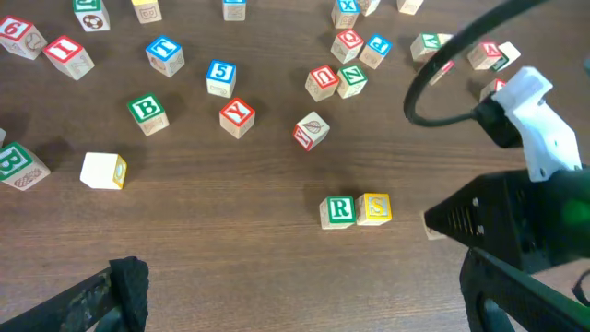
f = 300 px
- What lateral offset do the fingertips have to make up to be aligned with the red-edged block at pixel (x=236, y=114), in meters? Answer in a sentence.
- The lateral move that lines the hand up with the red-edged block at pixel (x=236, y=114) is 0.067 meters to the left.
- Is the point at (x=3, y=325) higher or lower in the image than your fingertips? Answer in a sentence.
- The point at (x=3, y=325) is lower in the image.
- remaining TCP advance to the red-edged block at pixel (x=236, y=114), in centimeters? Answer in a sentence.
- Ignoring sideways offset, the red-edged block at pixel (x=236, y=114) is ahead of the fingertips along the approach axis by 26.5 centimeters.
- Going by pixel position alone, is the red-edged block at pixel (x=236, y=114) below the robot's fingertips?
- No.
